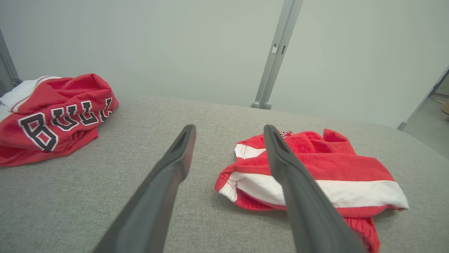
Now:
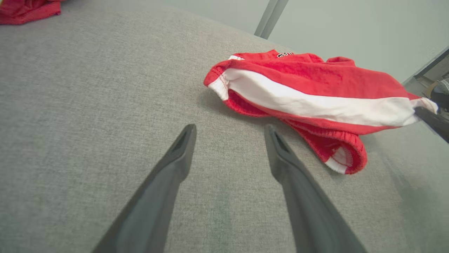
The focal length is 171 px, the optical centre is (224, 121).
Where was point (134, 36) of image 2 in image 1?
[155, 145]
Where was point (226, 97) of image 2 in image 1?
[235, 198]
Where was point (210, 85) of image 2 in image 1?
[220, 191]
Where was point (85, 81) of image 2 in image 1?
[121, 202]
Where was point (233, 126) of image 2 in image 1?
[248, 225]
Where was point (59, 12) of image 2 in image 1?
[96, 137]
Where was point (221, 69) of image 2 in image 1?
[228, 175]
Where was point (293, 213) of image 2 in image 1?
on the gripper
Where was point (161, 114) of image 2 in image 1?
[184, 226]
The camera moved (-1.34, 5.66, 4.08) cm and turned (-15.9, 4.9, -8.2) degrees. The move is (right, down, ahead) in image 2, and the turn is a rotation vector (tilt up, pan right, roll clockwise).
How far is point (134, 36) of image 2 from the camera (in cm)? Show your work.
Same point in image 1: (155, 145)
Lens distortion: small
Corrected for the turn = (155, 145) rotated by (15.9, -4.9, 8.2) degrees = (137, 86)
Parallax in y = 86 - 36 = 50 px
Pixels from centre = 86 - 121 = -35 px
Depth = (focal length * move down - pixels from centre * move ahead) / parallax = (171 * 5.66 - (-35) * 4.08) / 50 = (967.86 - (-142.8)) / 50 = 1110.66 / 50 = 22.2 cm
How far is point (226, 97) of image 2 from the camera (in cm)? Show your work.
Same point in image 1: (235, 198)
Lens distortion: small
Corrected for the turn = (235, 198) rotated by (15.9, -4.9, 8.2) degrees = (213, 146)
Parallax in y = 146 - 97 = 49 px
Pixels from centre = 146 - 121 = 25 px
Depth = (focal length * move down - pixels from centre * move ahead) / parallax = (171 * 5.66 - 25 * 4.08) / 49 = (967.86 - 102) / 49 = 865.86 / 49 = 17.7 cm
